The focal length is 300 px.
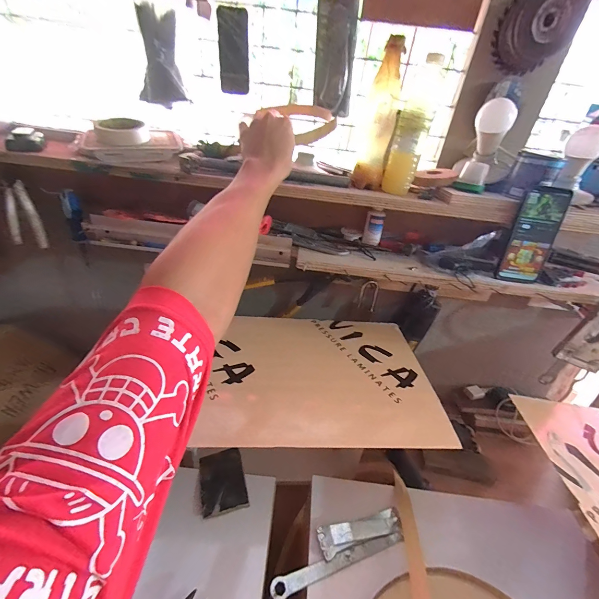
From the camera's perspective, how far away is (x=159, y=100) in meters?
0.604

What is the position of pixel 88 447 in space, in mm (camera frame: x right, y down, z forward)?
(-115, 81, 162)

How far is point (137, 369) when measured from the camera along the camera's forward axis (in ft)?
0.624

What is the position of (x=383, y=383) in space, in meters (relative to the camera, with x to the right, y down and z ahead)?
(0.149, 0.148, 0.524)

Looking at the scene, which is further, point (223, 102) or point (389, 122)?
point (223, 102)

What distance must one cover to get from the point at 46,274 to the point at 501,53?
48.36 inches

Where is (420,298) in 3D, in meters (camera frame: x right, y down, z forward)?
(0.283, -0.003, 0.695)

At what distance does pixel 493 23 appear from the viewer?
0.525m

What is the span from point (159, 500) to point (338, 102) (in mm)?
678

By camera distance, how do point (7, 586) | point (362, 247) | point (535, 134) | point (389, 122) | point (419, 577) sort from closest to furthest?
point (7, 586), point (419, 577), point (389, 122), point (362, 247), point (535, 134)

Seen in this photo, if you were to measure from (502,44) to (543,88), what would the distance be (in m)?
0.140

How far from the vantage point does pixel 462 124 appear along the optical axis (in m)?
0.621

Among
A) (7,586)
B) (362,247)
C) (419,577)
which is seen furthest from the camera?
(362,247)

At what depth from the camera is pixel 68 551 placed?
140mm

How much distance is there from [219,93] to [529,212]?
0.648 metres

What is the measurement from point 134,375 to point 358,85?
2.331 feet

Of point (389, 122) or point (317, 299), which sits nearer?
point (389, 122)

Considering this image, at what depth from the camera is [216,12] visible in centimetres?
53.8

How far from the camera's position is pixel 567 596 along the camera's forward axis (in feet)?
1.371

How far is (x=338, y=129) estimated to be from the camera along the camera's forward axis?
679 millimetres

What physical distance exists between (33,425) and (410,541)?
48.8 centimetres

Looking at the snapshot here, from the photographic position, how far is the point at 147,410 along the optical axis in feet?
0.594

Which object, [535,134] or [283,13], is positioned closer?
[283,13]
